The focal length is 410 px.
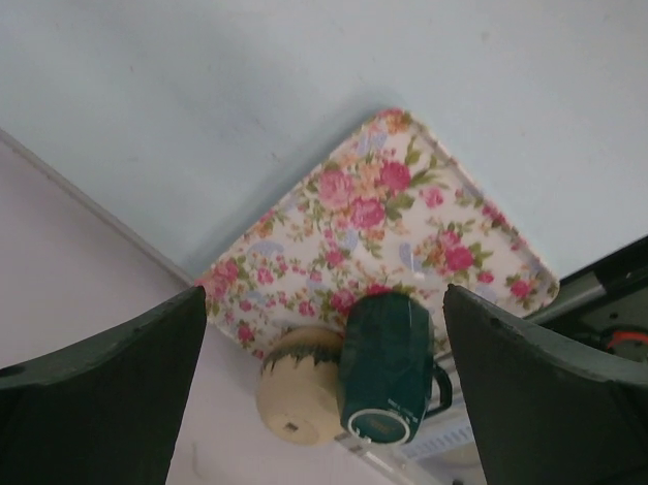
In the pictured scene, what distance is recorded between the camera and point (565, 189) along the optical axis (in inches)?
11.49

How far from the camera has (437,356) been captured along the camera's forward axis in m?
0.396

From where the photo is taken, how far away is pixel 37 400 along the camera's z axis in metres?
0.064

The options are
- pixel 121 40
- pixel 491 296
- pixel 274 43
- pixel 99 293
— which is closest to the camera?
pixel 274 43

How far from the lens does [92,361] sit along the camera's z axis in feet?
0.265

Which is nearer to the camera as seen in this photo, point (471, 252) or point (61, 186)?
point (471, 252)

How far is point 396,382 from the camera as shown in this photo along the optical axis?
308 millimetres

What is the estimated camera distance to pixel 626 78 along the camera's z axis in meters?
0.246

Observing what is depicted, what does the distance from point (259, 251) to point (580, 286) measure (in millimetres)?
282

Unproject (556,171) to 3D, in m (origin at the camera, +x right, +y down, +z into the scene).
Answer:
(0.167, -0.051, 0.286)

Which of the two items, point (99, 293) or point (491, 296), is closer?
point (491, 296)

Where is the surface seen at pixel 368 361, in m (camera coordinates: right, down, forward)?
(0.036, 0.097, 0.325)

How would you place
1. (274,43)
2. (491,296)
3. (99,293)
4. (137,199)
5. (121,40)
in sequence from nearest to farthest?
(274,43) → (121,40) → (491,296) → (137,199) → (99,293)

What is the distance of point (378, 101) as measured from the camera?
286 mm

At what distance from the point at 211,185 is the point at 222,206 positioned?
2.2 cm

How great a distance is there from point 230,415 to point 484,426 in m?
0.404

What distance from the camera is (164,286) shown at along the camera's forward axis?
1.534 ft

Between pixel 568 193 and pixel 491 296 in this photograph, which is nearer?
pixel 568 193

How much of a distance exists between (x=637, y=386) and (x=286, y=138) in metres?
0.289

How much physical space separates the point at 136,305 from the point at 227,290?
4.31 inches

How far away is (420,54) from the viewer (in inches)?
10.37

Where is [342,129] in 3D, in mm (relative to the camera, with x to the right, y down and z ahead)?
(14, -85, 303)

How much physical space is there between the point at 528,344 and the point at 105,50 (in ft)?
1.141
